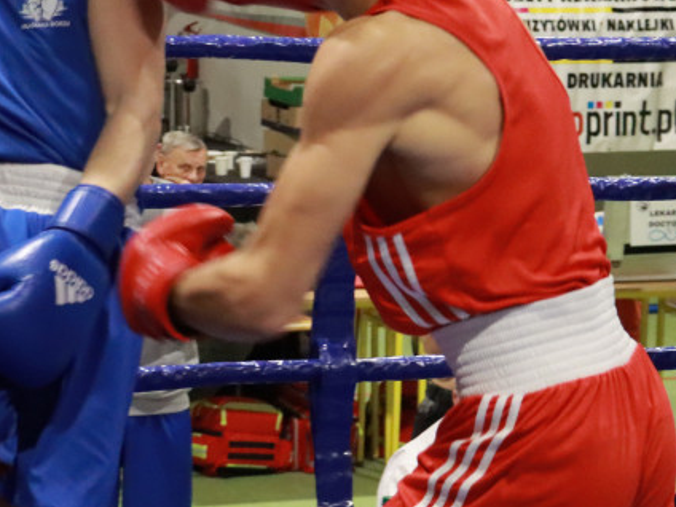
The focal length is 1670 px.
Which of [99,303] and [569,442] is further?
[99,303]

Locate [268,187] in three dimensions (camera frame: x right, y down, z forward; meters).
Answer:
(-0.11, -0.11, 2.76)

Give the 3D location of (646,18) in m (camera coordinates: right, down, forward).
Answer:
(1.61, -1.22, 8.61)

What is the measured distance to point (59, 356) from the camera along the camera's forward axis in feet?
6.63

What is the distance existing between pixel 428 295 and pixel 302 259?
0.51ft

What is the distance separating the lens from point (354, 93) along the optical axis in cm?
169

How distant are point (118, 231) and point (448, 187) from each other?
566 millimetres

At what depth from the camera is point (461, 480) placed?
1778mm

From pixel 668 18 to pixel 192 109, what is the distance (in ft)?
11.2

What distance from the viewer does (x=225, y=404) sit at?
22.3ft

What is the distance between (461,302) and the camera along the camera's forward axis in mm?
1780

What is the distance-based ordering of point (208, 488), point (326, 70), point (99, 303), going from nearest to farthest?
1. point (326, 70)
2. point (99, 303)
3. point (208, 488)

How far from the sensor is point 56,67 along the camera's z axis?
7.13 feet

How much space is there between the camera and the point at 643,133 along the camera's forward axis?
27.5 feet

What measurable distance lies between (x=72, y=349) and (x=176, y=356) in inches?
101

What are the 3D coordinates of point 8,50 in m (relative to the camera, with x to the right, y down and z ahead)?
(-0.43, -0.26, 2.16)

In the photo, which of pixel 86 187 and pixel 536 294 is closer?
pixel 536 294

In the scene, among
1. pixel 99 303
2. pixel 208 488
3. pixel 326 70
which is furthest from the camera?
pixel 208 488

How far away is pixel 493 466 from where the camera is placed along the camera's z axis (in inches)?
69.9

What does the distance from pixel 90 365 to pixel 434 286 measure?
571 millimetres

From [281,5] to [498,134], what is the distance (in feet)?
1.75

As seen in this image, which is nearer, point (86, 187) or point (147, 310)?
point (147, 310)

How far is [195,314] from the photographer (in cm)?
174
